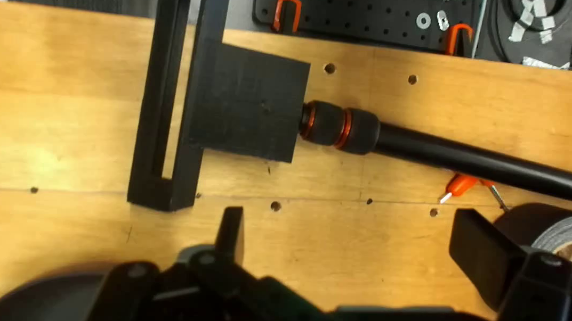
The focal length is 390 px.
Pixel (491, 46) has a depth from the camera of 53 cm.
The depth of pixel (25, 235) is 30 cm.
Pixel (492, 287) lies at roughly 13 cm from the camera.
